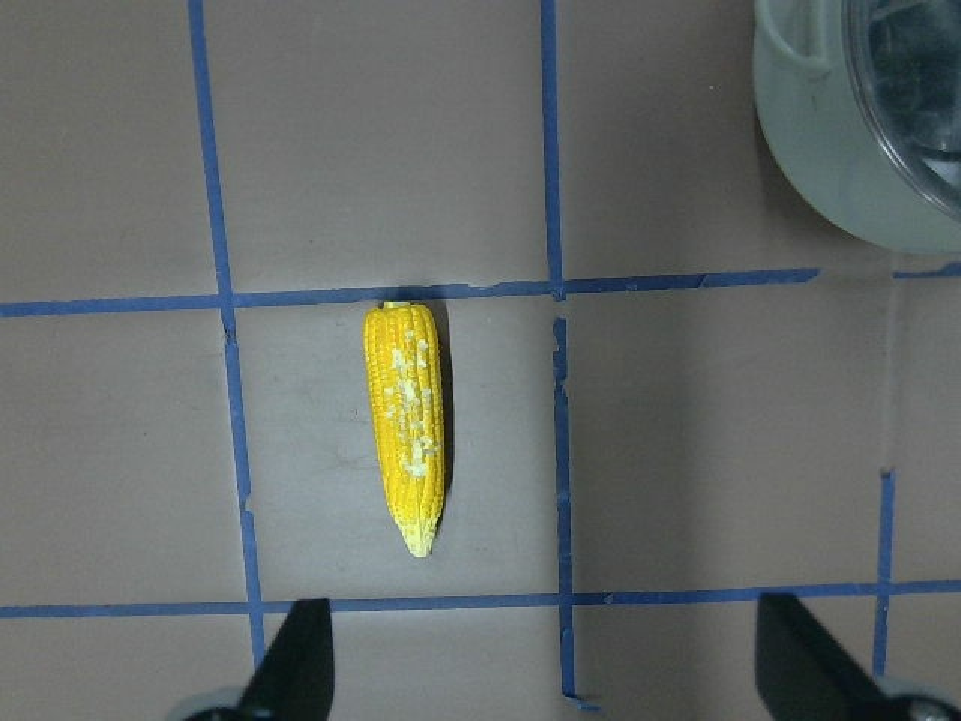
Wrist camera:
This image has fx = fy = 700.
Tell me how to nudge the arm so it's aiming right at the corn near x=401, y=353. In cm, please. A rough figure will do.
left: 7 cm, then up: 3 cm
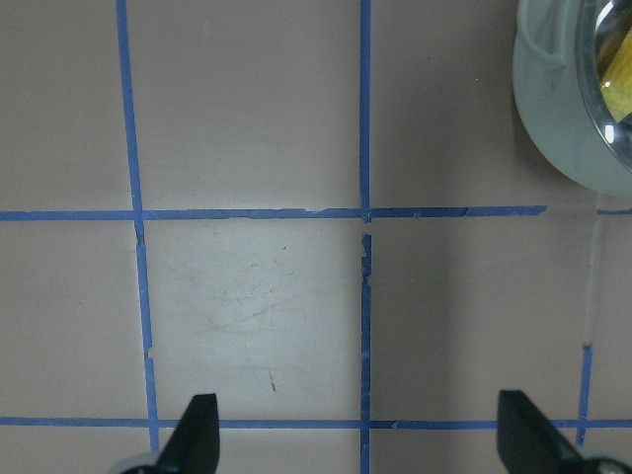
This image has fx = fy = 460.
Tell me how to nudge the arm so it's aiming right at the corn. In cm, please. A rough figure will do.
right: 23 cm, then up: 16 cm
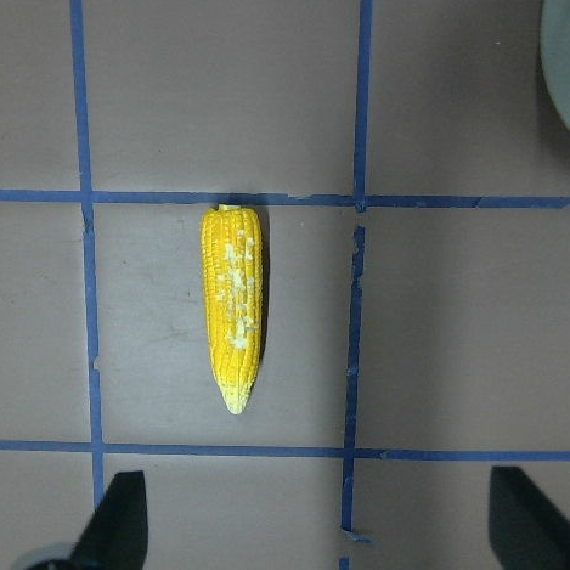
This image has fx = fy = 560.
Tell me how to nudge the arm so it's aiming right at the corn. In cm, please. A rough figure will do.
left: 4 cm, then up: 3 cm
